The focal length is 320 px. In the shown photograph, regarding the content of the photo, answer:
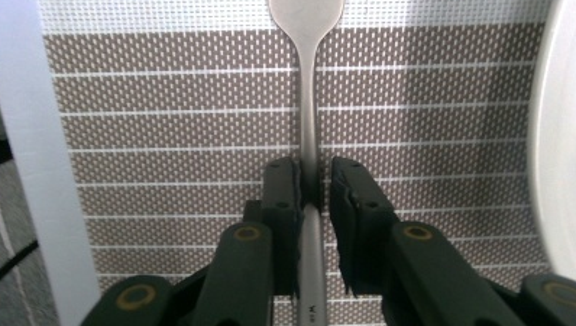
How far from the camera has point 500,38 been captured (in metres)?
0.10

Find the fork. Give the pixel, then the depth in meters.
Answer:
(308, 120), 0.106 meters

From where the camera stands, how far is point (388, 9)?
9.8cm

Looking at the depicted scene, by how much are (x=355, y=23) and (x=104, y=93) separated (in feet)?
0.28

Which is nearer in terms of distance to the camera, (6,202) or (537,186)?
(537,186)

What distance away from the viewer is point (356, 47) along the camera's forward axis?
102 mm

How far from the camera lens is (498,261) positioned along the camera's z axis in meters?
0.13

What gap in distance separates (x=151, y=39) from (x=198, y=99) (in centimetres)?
2.3

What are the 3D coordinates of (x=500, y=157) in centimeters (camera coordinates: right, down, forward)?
(7.7, -0.2, 11.5)

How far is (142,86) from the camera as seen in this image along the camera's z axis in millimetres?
104

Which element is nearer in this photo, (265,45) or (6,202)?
(265,45)

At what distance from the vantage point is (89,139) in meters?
0.11

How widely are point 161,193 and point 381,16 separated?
9.7 cm

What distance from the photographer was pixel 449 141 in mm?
112

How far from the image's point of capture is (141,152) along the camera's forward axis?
4.38 inches

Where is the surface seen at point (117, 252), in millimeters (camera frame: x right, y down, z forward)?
(-68, 36, 124)

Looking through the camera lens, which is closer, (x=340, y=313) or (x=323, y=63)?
(x=323, y=63)

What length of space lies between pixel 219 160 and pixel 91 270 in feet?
0.24
